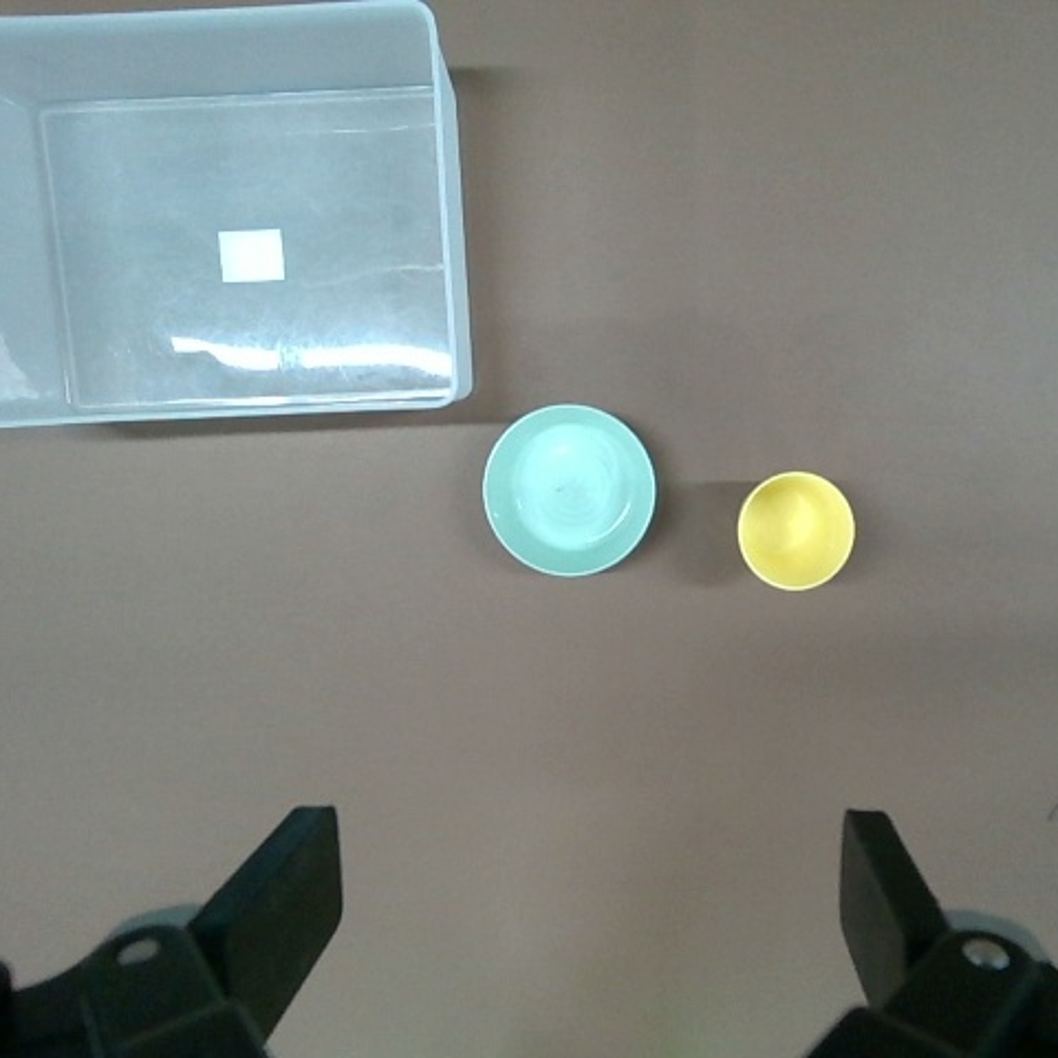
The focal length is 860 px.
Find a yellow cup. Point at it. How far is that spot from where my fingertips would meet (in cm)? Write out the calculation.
Where the fingertips would meet: at (590, 861), depth ≈ 16.4 cm
Yellow cup: at (796, 530), depth ≈ 61.6 cm
Ahead = object depth - fingertip depth = 61.6 - 16.4 = 45.2 cm
Right of the fingertips ≈ 12.0 cm
Down from the fingertips ≈ -6.8 cm
Total distance = √(ahead² + right² + down²) = √(45.2² + 12.0² + (-6.8)²) = 47.3 cm
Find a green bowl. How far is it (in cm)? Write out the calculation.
Position in the image: (571, 479)
Opposite edges: (483, 491), (655, 491)
Apparent span = 655 - 483 = 172 px
True span ≈ 12.4 cm
Distance = focal length × true span / apparent span = 860 × 12.4 / 172 = 62.0 cm
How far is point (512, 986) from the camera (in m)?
0.681
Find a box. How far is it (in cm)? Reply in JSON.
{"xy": [199, 208], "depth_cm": 61.0}
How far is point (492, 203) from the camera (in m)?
0.610
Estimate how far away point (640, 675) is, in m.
0.652
